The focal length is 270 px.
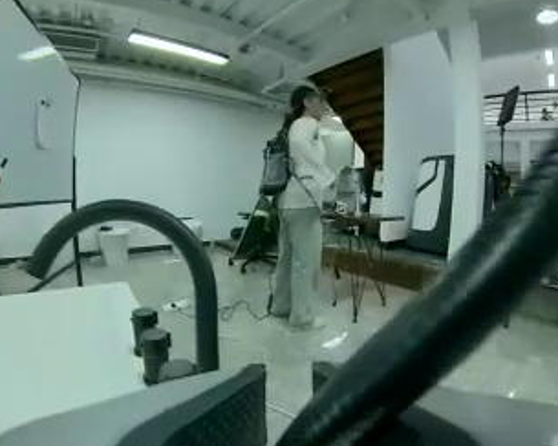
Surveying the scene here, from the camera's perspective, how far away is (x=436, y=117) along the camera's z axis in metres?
2.869

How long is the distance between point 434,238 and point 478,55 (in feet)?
6.042

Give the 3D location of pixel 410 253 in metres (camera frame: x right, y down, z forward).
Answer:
(1.429, 0.322, 2.813)

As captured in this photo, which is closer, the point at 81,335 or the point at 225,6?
the point at 81,335

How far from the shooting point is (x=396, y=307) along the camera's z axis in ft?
6.945

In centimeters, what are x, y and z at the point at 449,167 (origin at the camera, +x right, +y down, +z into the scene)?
(177.0, -59.5, 259.2)

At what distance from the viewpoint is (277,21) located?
9.229 ft

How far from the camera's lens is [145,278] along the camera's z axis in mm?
2716

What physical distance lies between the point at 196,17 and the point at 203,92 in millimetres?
1630

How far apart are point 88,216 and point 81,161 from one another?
3.962 meters

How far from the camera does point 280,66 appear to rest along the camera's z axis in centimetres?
388.2

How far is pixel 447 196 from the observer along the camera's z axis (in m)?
2.606

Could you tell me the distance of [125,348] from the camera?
48.5cm

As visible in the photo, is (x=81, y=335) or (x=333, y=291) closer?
(x=81, y=335)

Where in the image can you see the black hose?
(549, 189)

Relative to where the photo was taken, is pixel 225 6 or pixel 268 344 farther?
pixel 225 6

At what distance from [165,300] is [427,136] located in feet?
10.525

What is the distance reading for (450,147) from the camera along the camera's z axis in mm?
2941
